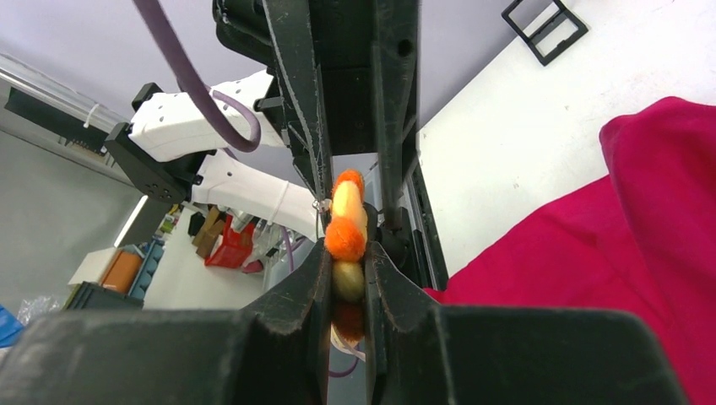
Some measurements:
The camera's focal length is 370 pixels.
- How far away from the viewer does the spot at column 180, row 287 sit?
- roughly 2.48m
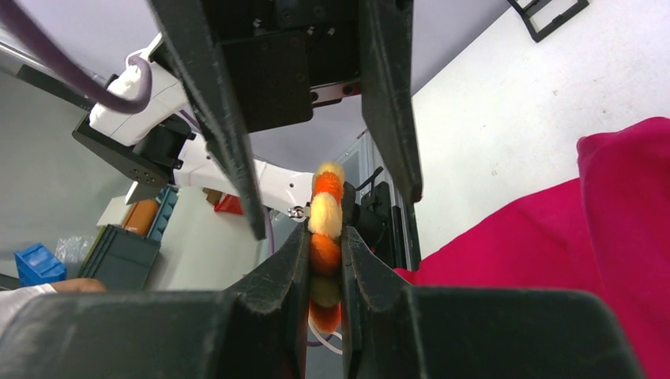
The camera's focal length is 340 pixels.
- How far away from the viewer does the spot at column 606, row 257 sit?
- roughly 0.21m
